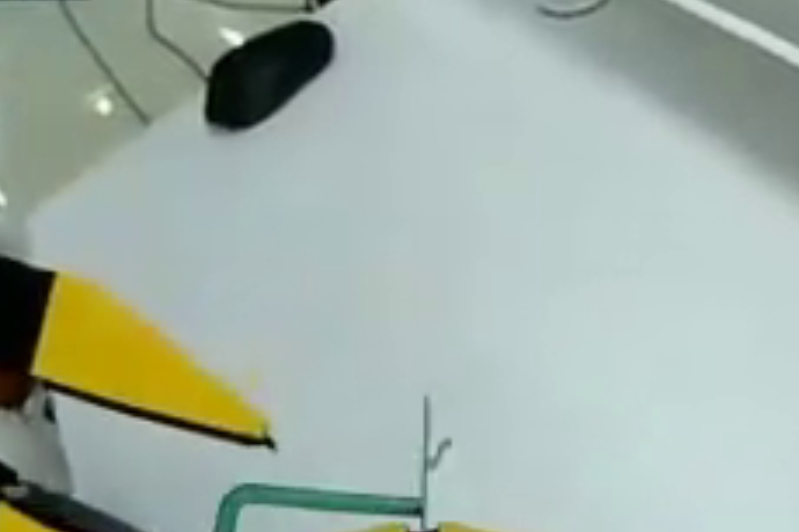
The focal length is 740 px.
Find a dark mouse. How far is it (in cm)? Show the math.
Location: (258, 74)
Endpoints: (206, 112), (328, 31)
Apparent size = √((328 - 206)² + (112 - 31)²) = 146 px
Real size ≈ 9.8 cm
Depth = focal length × real size / apparent size = 740 × 9.8 / 146 = 49.7 cm
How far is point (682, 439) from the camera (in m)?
0.244
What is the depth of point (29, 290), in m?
0.126
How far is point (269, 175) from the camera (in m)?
0.431
